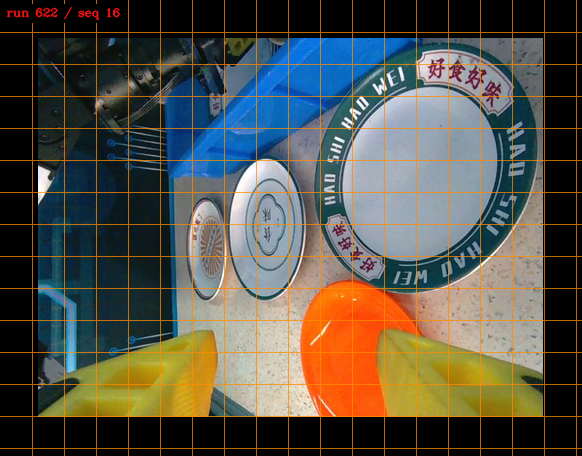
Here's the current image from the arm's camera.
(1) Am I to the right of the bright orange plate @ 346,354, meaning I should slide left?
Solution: nope
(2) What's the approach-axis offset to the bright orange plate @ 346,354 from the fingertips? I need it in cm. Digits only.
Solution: 14.2
